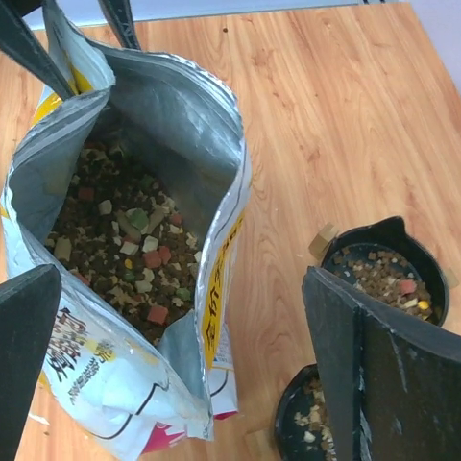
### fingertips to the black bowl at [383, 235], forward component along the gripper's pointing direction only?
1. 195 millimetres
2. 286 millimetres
1

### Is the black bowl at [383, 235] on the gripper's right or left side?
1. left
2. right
2

